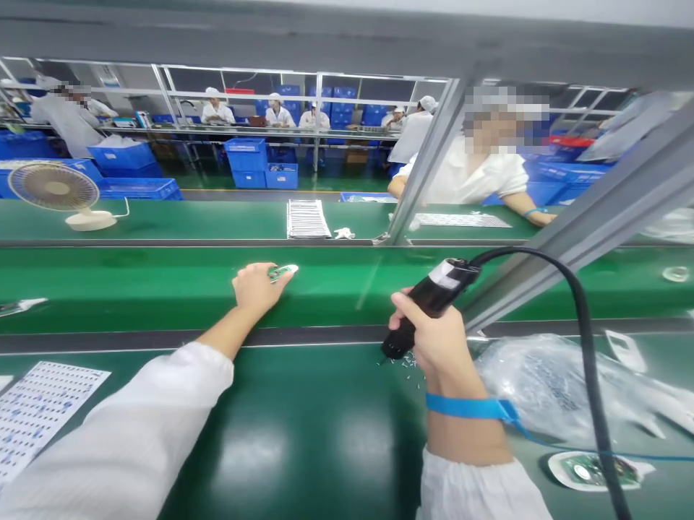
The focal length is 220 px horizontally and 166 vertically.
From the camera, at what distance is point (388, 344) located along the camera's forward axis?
1.054ft

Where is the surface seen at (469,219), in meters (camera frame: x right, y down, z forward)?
(0.459, -0.207, 0.917)

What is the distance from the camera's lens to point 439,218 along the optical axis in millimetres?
894

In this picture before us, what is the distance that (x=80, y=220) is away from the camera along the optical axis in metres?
0.56

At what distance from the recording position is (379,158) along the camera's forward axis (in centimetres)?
466.6

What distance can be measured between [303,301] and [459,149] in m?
0.95

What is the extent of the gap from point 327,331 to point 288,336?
0.220ft

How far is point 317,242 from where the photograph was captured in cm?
65.3

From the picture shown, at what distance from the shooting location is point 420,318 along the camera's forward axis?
0.27 meters

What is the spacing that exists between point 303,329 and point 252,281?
15.2cm

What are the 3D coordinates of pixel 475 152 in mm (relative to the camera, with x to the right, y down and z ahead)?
(491, -554, 934)

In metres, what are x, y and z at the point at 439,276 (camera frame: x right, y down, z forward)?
(0.099, 0.023, 0.261)

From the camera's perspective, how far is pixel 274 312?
45.1cm

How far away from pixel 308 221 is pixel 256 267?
0.34 meters

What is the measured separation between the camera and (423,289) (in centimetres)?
28.4

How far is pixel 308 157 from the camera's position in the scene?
4501 mm

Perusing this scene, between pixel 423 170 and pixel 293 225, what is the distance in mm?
398
